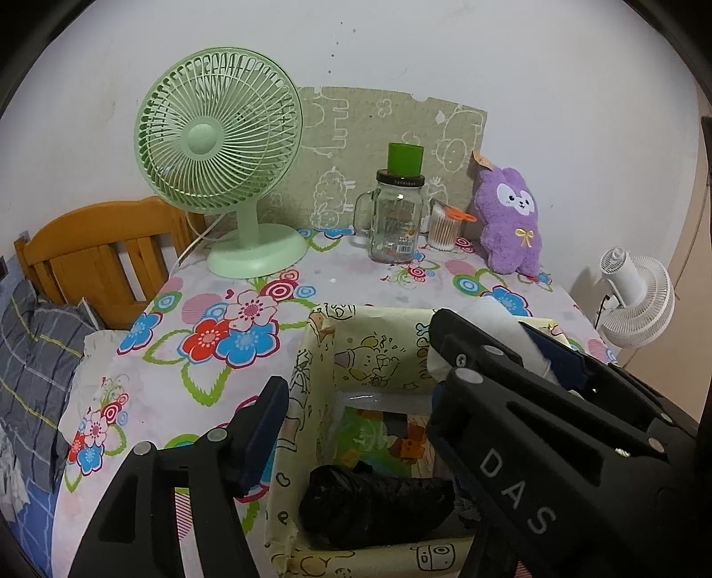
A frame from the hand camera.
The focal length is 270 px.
Need to know the nearer one: the cartoon-print fabric bin at x=374, y=343 or the dark drawstring pouch at x=378, y=503.
the dark drawstring pouch

What's the z-distance of the point at x=310, y=445 from the camera, in cm?
around 12.7 cm

How far does the point at x=424, y=462 sit from the point at x=316, y=468, in cm?
around 8.2 cm

At what distance from the camera does the point at x=424, y=462 appear, in cm?
around 16.2 cm

what depth is the point at x=567, y=152 at
Use cm.
around 41.0 cm

